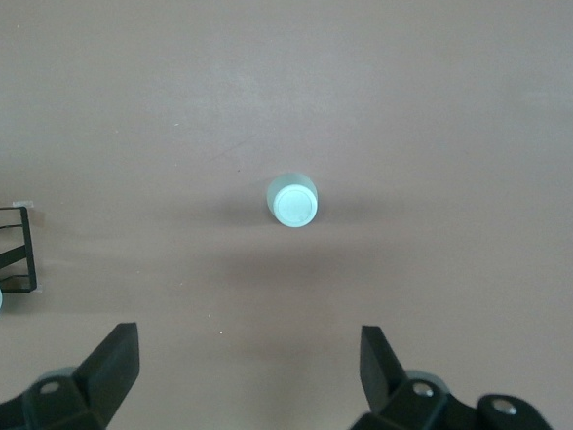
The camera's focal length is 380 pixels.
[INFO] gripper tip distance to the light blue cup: 0.324 m
